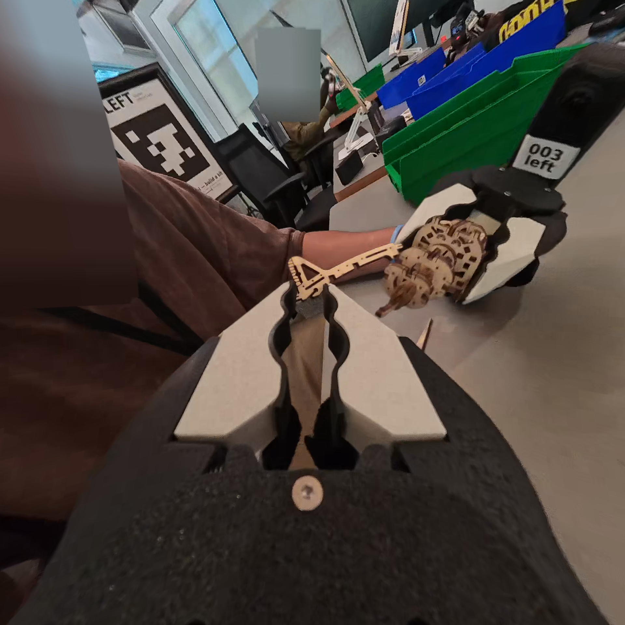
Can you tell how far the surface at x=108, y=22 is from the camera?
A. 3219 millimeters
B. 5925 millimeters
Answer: A. 3219 millimeters
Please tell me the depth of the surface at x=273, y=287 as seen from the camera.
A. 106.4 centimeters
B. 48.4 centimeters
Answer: B. 48.4 centimeters
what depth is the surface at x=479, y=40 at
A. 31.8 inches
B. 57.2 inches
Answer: A. 31.8 inches
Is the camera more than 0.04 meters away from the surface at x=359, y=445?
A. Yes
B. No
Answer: A. Yes
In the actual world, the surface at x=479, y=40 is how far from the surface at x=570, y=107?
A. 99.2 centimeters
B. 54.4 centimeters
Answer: A. 99.2 centimeters
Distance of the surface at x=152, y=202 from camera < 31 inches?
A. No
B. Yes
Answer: B. Yes
